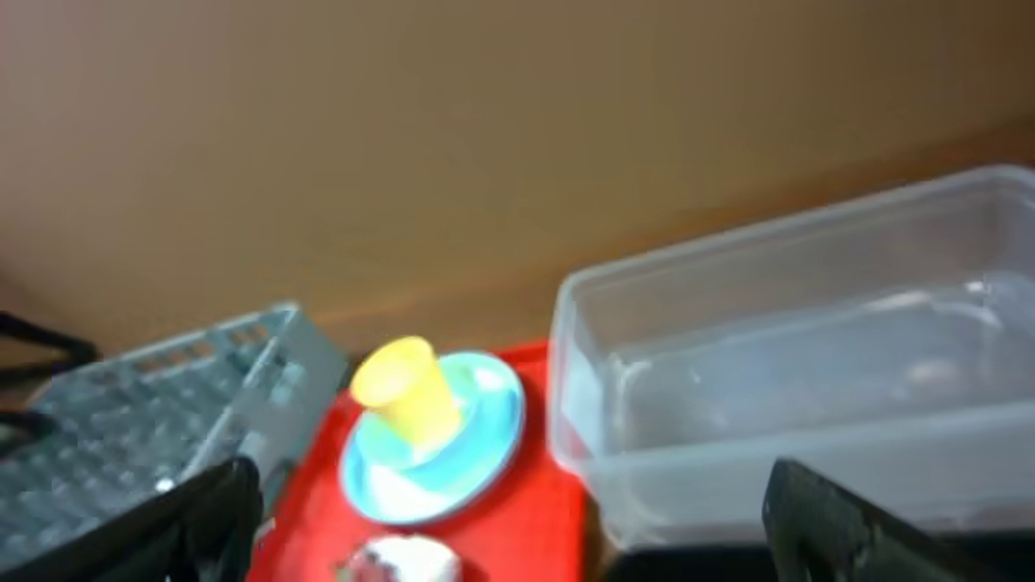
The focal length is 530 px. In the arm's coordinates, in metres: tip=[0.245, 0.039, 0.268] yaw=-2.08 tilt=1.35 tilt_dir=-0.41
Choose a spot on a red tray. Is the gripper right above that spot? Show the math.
Red tray: at (511, 534)
Spot straight below the gripper: below the picture
Offset right in the picture ≈ -0.115 m
Offset up in the picture ≈ 0.138 m
Picture right, in the arm's axes = (cos(yaw), sin(yaw)) = (cos(-2.08), sin(-2.08)) = (-0.487, -0.873)
Picture up, in the arm's axes = (-sin(yaw), cos(yaw)) = (0.873, -0.487)
Move = offset right * picture right + offset up * picture up = -0.115 * (-0.487, -0.873) + 0.138 * (0.873, -0.487) = (0.176, 0.033) m
Target = tip + move = (0.245, 0.039) + (0.176, 0.033) = (0.421, 0.072) m
Distance to move = sqrt(0.176^2 + 0.033^2) = 0.179 m
Lined up (within 0.02 m)? 0.179 >= 0.02, so no
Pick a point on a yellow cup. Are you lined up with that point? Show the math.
Yellow cup: at (400, 387)
Spot straight below the gripper: below the picture
Offset right in the picture ≈ -0.180 m
Offset up in the picture ≈ 0.235 m
Picture right, in the arm's axes = (cos(yaw), sin(yaw)) = (cos(-2.08), sin(-2.08)) = (-0.487, -0.873)
Picture up, in the arm's axes = (-sin(yaw), cos(yaw)) = (0.873, -0.487)
Move = offset right * picture right + offset up * picture up = -0.180 * (-0.487, -0.873) + 0.235 * (0.873, -0.487) = (0.293, 0.043) m
Target = tip + move = (0.245, 0.039) + (0.293, 0.043) = (0.538, 0.082) m
Distance to move = sqrt(0.293^2 + 0.043^2) = 0.296 m
Lined up (within 0.02 m)? 0.296 >= 0.02, so no
